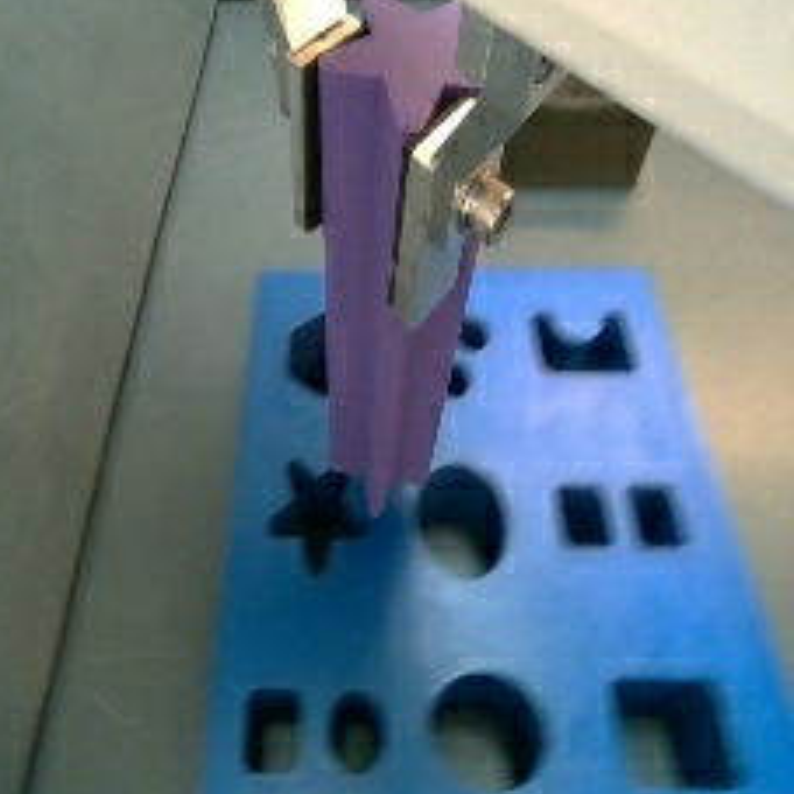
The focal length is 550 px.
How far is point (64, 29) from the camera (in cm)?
39.6
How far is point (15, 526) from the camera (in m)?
0.277
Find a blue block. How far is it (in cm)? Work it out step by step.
Pixel: (589, 610)
Edges: (232, 533), (732, 533)
Span in the image = 732 - 232 = 500 px
Real span ≈ 22.8 cm
Depth = focal length * real span / span in the image = 550 * 22.8 / 500 = 25.1 cm
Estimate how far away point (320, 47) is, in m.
0.128
